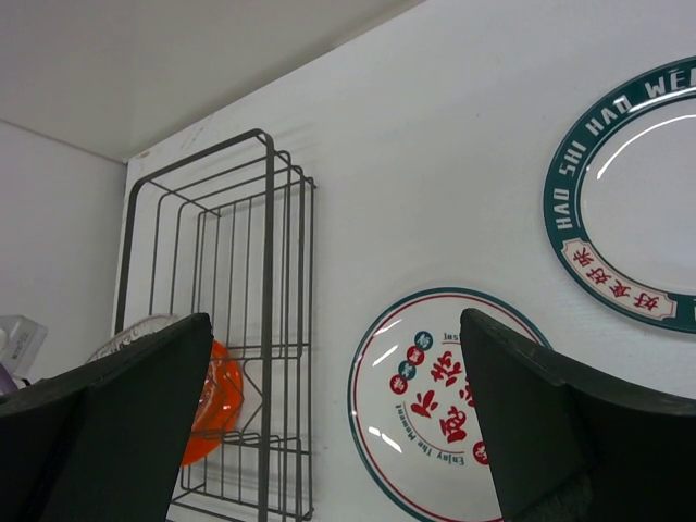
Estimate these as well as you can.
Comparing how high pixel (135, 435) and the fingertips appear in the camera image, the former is lower.
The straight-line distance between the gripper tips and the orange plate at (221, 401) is 0.409 m.
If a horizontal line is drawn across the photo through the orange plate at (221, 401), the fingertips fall above it.
